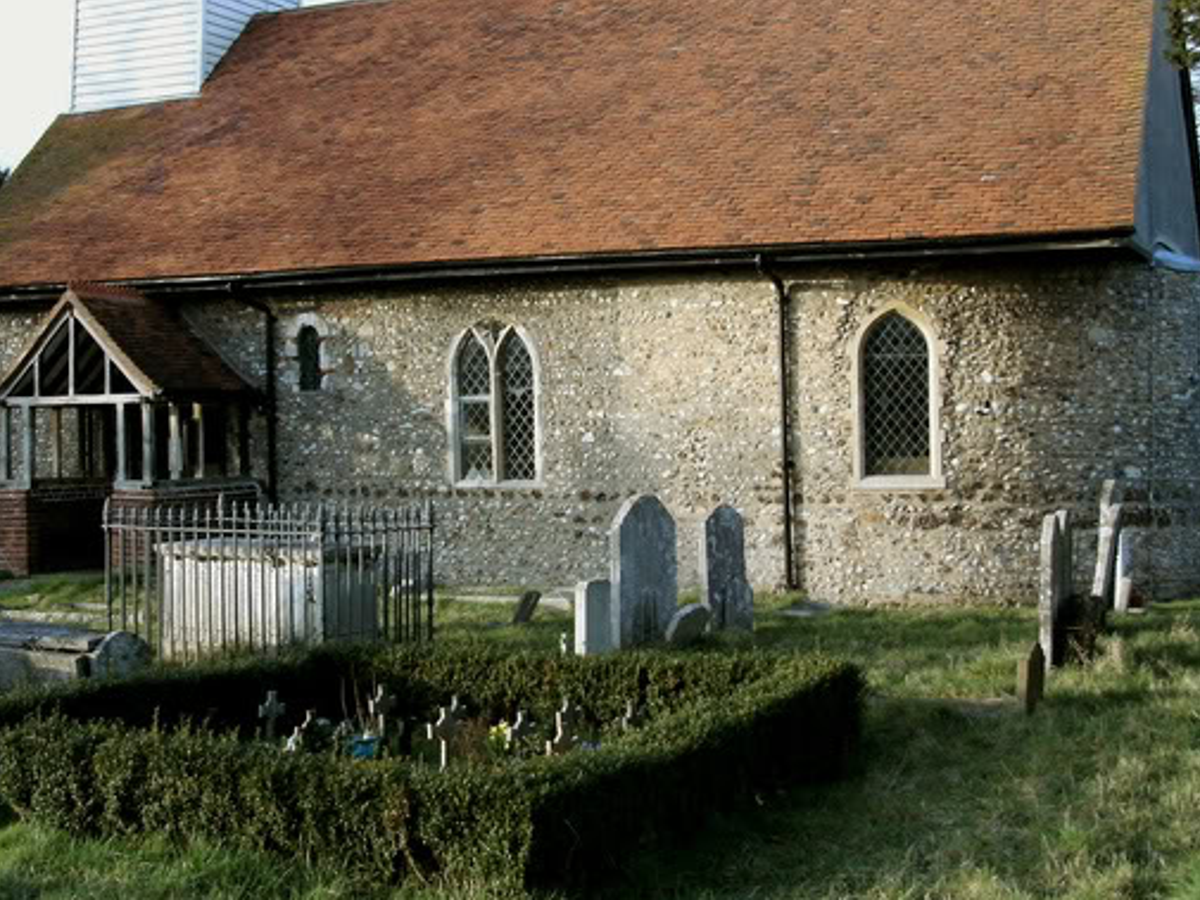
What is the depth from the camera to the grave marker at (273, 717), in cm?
978.1
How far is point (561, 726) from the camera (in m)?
9.043
